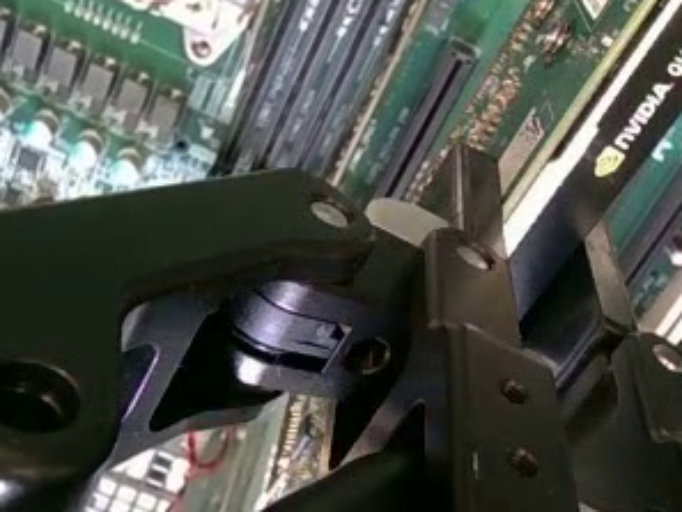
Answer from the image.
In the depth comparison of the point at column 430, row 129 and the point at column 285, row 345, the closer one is the point at column 285, row 345.
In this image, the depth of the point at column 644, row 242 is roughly 274 mm.
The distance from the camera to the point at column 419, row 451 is 88 mm.
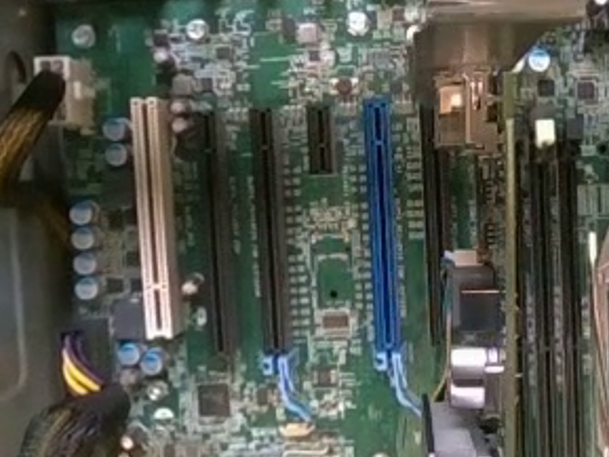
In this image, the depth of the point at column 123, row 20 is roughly 312 mm.
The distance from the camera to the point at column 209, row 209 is 310 mm.
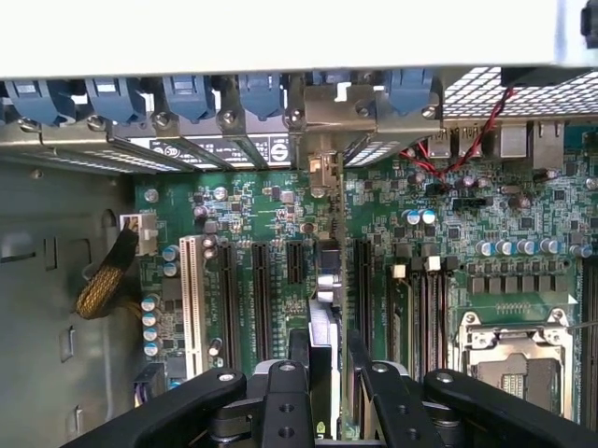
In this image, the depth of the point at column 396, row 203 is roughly 222 mm.
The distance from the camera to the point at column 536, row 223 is 225 mm.
